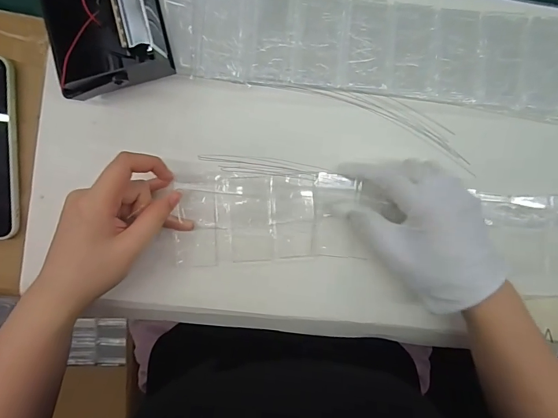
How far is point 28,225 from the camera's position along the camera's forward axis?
1.045 ft

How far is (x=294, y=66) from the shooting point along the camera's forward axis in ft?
1.05

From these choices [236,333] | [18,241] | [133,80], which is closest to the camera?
[133,80]

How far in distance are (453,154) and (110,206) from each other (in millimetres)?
322

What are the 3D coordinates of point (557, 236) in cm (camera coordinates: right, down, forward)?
(29.1, 2.8, 37.2)

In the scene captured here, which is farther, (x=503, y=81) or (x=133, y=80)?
(x=503, y=81)

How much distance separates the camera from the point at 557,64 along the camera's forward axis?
13.71 inches

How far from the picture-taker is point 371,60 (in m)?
0.33

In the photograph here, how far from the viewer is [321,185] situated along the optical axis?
342mm

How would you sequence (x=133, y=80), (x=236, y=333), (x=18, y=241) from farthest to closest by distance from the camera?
(x=236, y=333), (x=18, y=241), (x=133, y=80)

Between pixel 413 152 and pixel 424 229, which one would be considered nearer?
pixel 424 229

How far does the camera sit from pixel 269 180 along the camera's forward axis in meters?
0.34

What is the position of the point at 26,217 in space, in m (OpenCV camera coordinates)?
(-0.225, 0.006, 0.318)

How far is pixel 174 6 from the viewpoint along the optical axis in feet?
0.99

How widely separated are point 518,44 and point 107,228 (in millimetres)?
418

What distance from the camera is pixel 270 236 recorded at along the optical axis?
34.1 centimetres

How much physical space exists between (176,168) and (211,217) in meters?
0.06

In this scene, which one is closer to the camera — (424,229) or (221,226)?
(424,229)

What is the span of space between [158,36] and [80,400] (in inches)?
31.66

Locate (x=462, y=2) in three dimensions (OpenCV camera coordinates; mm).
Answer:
(181, -205, 334)

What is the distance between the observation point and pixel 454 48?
33.4cm

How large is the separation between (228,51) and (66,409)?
2.692 feet

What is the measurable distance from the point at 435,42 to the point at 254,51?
177 mm
